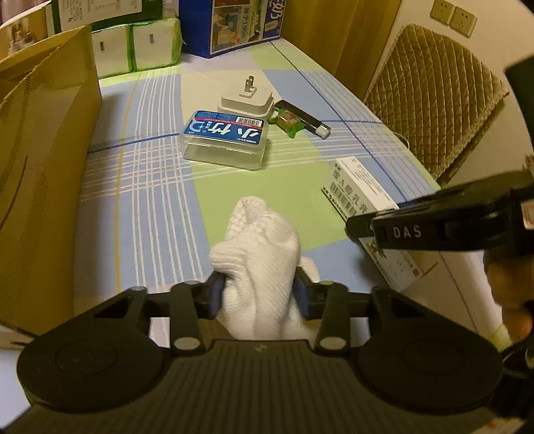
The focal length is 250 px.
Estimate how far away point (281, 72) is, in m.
0.408
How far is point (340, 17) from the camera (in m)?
0.589
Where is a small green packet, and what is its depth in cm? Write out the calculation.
Location: (290, 122)
Edge pixels: (275, 114), (299, 130)
Size in the image = √((299 - 275)² + (130 - 114)²) = 29 px
Real size ≈ 3.6 cm
Depth = focal length × real size / size in the image = 250 × 3.6 / 29 = 31.0 cm
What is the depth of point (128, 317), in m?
0.067
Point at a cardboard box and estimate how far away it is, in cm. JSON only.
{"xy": [351, 187], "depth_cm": 20.6}
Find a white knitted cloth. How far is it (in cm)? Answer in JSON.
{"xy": [258, 253], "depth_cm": 12.7}
